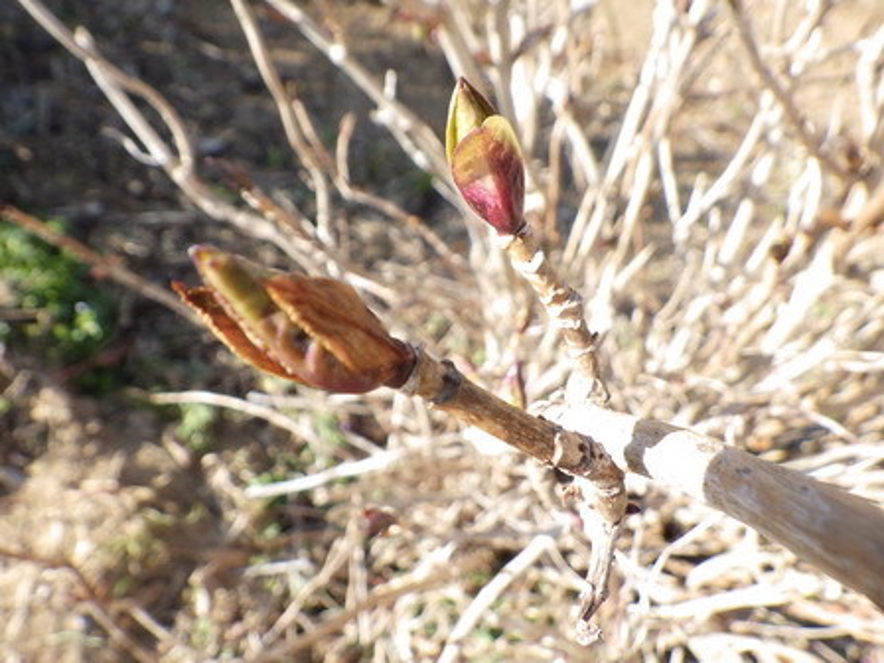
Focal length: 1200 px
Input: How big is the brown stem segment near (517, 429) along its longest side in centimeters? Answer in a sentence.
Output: From one end to the other, the brown stem segment near (517, 429) is roughly 1.9 centimetres.
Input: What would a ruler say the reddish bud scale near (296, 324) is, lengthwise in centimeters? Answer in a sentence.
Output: Taking its longest dimension, the reddish bud scale near (296, 324) measures about 1.7 centimetres.
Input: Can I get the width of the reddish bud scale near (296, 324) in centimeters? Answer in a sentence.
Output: The real width of the reddish bud scale near (296, 324) is roughly 0.7 centimetres.
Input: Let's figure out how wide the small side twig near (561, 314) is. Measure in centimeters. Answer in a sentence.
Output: The true width of the small side twig near (561, 314) is 0.3 centimetres.
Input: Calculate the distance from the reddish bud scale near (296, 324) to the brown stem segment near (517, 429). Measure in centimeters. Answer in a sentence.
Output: The distance from the reddish bud scale near (296, 324) to the brown stem segment near (517, 429) is 2.1 centimetres.
